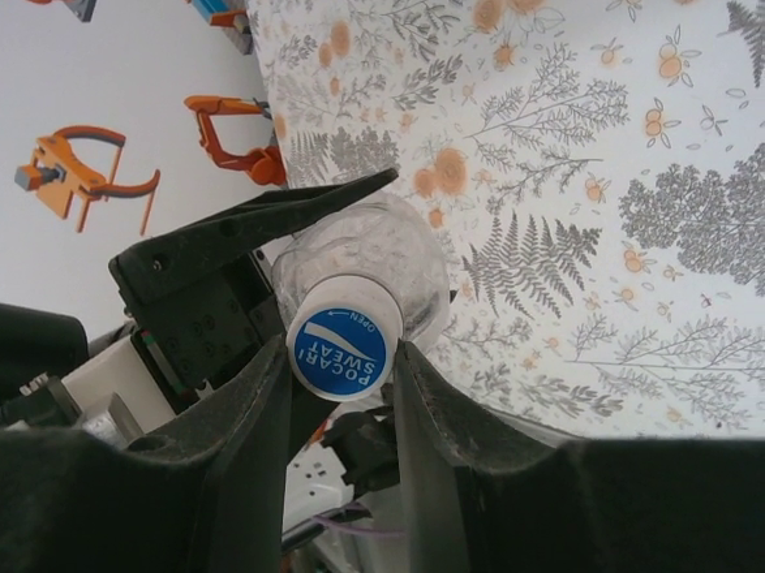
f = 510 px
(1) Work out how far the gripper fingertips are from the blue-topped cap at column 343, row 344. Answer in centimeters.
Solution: approx 1.5 centimeters
